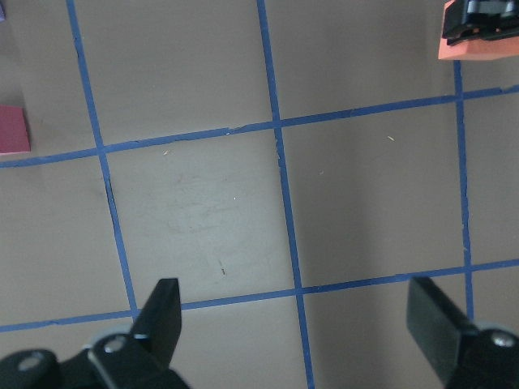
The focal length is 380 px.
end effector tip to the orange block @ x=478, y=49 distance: 0.33 m.
